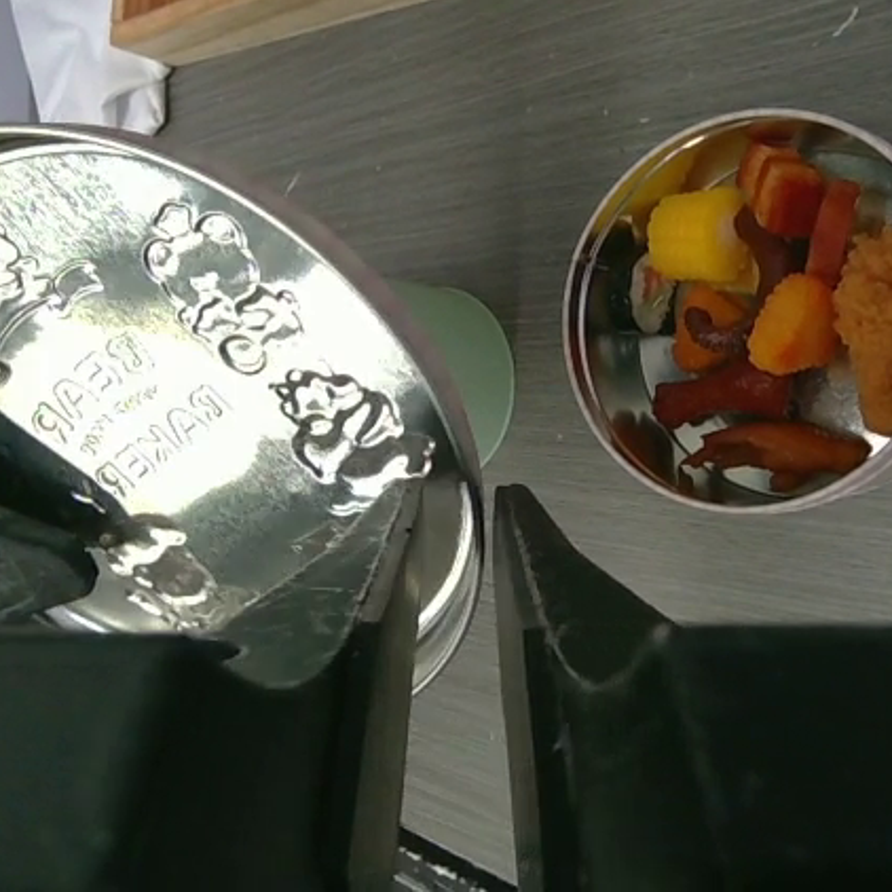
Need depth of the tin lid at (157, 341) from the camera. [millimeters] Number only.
154

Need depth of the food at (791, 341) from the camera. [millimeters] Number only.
281

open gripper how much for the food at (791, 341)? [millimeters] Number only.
25

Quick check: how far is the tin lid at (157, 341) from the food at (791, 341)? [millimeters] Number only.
210

